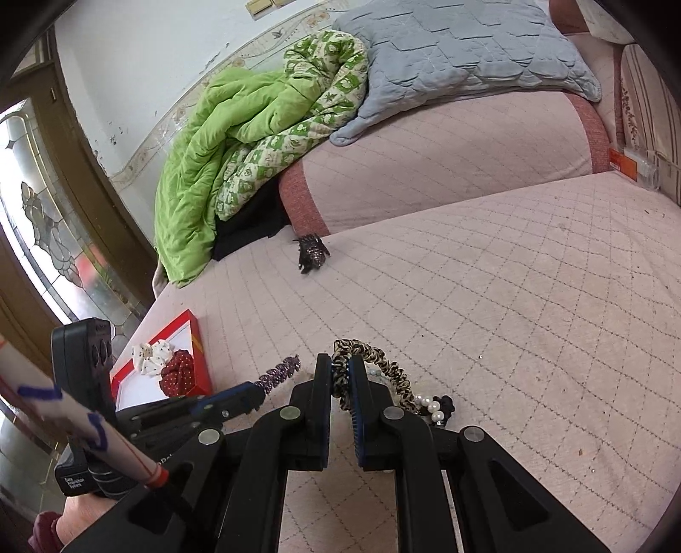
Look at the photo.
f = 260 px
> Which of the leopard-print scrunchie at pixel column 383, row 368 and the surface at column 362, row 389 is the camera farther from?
I think the leopard-print scrunchie at pixel column 383, row 368.
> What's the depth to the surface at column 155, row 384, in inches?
Its depth is about 13.9 in.
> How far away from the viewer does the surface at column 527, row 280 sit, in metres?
Looks like 0.228 m.
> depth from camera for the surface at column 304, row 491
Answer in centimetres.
About 16.7 cm from the camera.
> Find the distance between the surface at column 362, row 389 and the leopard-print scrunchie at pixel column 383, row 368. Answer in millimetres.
They're about 60 mm apart.
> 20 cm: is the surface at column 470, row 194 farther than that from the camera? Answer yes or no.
yes
